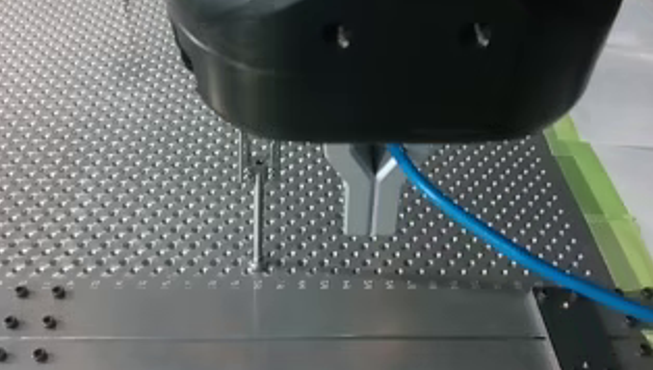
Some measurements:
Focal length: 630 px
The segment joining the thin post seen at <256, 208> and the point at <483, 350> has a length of 22.4 cm.
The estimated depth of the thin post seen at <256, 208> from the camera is 52.6 cm.
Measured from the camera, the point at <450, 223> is 63.4 cm away.
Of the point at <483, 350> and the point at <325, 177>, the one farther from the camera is the point at <325, 177>.
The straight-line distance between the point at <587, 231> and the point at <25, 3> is 77.6 cm.
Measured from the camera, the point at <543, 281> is 59.0 cm away.
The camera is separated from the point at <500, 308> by 56.3 cm.
